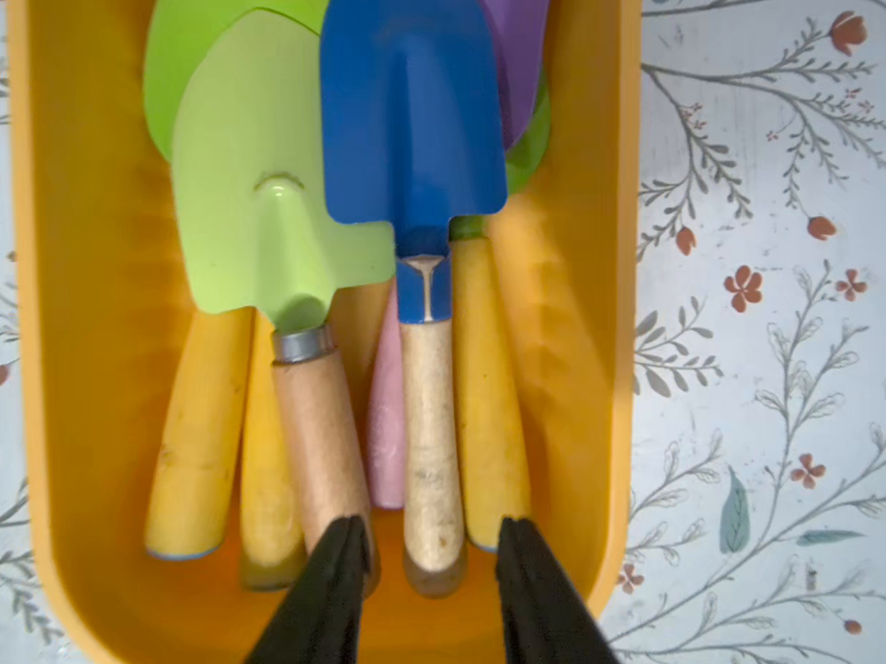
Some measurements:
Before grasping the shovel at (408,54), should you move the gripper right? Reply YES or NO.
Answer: NO.
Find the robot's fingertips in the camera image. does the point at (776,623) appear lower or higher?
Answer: Lower.
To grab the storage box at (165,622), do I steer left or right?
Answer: left
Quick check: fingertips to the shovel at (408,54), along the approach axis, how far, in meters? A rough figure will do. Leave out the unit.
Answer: 0.10
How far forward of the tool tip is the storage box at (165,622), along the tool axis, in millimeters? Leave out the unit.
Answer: 24
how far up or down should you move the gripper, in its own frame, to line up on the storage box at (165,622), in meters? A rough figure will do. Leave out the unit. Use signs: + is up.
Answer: -0.07
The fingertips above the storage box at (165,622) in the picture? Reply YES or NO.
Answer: YES.
